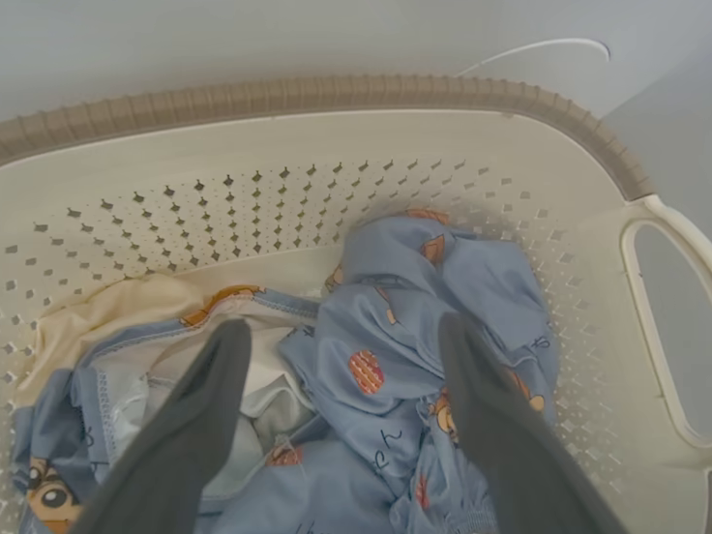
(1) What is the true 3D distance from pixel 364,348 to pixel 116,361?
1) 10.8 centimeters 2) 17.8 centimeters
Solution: 1)
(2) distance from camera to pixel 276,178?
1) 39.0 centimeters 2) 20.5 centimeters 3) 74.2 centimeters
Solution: 2)
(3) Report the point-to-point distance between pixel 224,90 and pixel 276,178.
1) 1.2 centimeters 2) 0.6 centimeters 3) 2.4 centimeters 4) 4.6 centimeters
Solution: 4)
